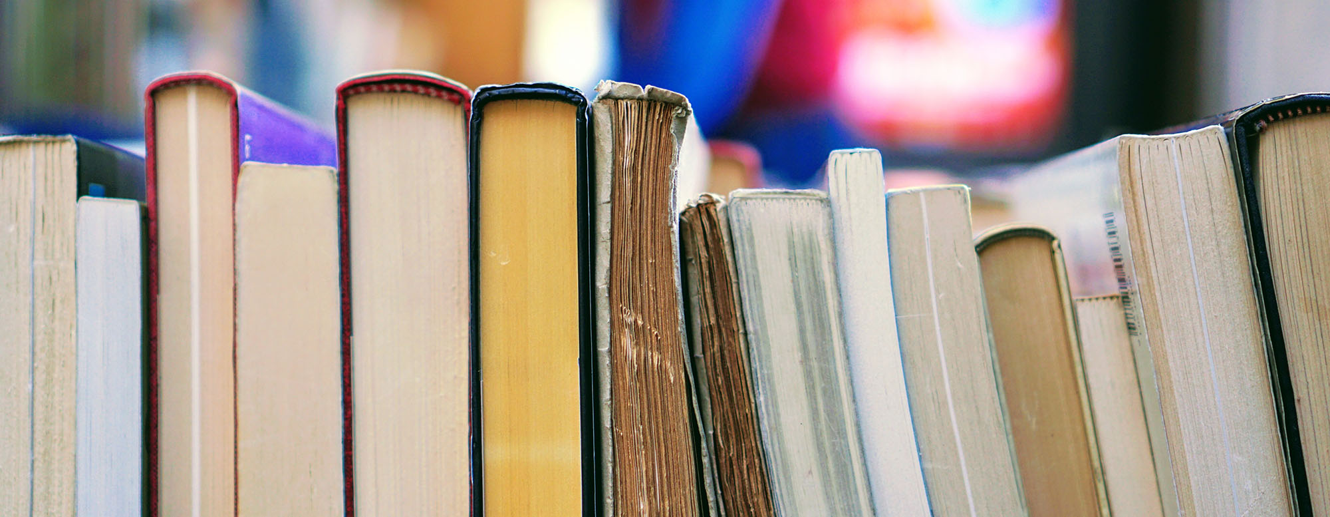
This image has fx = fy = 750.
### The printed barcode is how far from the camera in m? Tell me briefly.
It's 0.240 metres away.

